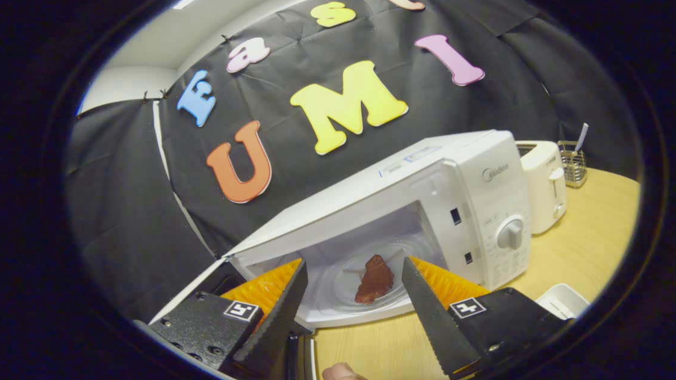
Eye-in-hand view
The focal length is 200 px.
Prompt: What's the distance between the white microwave located at (471, 193) and point (507, 186)? Give it in centimetres.
Response: 5.1

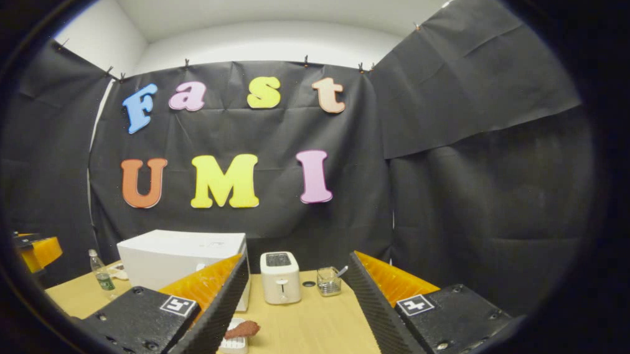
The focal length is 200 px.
Prompt: What's the distance between the microwave located at (180, 257) and the white toaster located at (281, 277)? Give it in centimetres.
Response: 32.0

